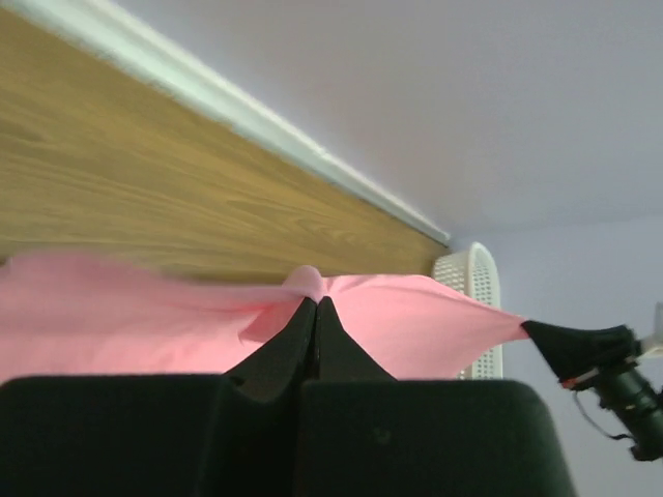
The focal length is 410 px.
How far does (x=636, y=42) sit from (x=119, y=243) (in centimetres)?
43.2

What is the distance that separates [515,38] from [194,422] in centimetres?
38.1

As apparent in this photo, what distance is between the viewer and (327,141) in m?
0.507

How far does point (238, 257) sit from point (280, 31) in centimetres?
19.4

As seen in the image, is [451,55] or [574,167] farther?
[574,167]

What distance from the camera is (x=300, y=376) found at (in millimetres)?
79

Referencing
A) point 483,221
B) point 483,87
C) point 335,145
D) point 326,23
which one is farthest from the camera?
point 483,221

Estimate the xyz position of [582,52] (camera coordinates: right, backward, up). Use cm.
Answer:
(20.9, -33.8, 17.0)

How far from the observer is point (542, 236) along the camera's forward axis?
89.9 cm

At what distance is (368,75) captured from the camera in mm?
375

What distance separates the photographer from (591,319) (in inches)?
32.35

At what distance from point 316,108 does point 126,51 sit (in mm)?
188

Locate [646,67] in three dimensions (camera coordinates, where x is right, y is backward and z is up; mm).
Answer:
(277, -356, 165)

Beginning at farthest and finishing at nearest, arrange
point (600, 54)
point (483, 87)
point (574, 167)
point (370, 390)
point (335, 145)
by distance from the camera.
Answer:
1. point (574, 167)
2. point (335, 145)
3. point (483, 87)
4. point (600, 54)
5. point (370, 390)

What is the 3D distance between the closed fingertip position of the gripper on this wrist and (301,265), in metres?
0.310

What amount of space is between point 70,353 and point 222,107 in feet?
0.821

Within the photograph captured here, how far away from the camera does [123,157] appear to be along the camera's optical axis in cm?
29.0

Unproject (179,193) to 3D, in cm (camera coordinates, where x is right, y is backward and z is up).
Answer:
(-12.6, -32.9, 5.0)

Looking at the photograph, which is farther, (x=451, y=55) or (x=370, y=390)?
(x=451, y=55)

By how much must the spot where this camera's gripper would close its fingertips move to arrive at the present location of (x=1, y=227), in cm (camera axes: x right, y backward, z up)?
(-18.2, -7.6, 3.1)

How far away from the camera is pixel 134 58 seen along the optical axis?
1.011 ft

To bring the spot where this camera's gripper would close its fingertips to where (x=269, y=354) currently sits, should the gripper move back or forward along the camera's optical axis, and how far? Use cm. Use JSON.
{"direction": "back", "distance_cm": 5.9}

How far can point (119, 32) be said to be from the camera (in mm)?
299

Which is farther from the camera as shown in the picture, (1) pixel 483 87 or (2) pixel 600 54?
(1) pixel 483 87

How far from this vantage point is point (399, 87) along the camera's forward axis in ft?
1.290

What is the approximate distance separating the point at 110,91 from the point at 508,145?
44.6 centimetres

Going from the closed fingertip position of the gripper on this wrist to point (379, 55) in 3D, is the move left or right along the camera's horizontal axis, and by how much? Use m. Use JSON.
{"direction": "right", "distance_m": 0.045}
